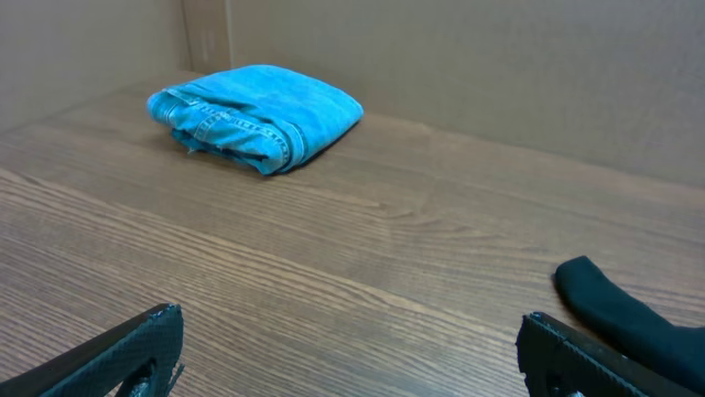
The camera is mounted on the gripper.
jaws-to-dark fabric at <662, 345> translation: 23.5cm right, 14.6cm down and 12.3cm forward
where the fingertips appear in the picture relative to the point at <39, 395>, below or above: above
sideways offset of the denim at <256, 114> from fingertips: 11.8cm left
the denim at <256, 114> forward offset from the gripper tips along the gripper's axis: 35.8cm
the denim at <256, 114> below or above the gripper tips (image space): above
